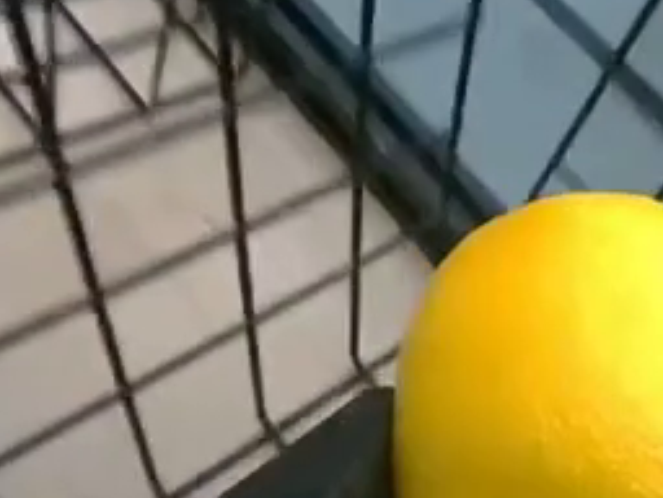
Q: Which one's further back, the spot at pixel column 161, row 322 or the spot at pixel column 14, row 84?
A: the spot at pixel column 14, row 84
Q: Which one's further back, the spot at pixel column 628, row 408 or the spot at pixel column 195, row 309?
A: the spot at pixel column 195, row 309
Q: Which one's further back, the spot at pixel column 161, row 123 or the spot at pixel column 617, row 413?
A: the spot at pixel column 161, row 123
